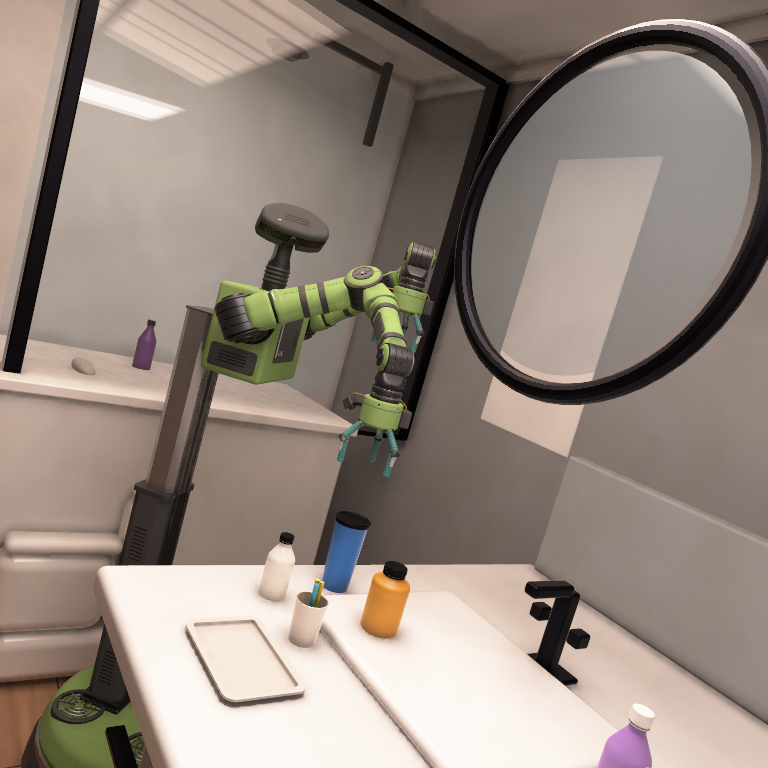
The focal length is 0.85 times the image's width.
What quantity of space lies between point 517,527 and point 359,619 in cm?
123.0

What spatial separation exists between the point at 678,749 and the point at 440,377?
1.836 metres

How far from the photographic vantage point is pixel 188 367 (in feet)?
5.645

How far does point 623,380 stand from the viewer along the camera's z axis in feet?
3.194

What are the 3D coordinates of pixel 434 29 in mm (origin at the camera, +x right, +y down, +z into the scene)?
(202, -1417, 2624)

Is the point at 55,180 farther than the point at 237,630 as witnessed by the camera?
Yes

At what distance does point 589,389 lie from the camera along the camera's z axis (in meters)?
1.020

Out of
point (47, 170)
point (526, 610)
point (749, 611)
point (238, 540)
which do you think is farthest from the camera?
point (238, 540)

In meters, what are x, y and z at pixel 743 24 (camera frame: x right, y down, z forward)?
(1.067, -1.067, 1.949)

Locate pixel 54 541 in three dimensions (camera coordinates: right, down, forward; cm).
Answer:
(-106.5, 50.9, 212.3)

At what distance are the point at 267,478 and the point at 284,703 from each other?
159.6cm

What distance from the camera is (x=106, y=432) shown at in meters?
2.188

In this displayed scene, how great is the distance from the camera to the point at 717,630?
1.462m

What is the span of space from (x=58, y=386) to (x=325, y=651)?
135.8 cm

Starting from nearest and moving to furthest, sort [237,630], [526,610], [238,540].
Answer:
[237,630] < [526,610] < [238,540]

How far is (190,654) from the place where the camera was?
3.452 ft

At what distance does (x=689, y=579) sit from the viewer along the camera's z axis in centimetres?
153.0

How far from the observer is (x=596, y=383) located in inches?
39.89

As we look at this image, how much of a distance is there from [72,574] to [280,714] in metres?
1.478

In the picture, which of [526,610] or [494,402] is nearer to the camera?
[526,610]

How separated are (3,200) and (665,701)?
2723mm

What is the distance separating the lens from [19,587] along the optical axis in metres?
2.077

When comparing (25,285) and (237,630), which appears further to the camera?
(25,285)
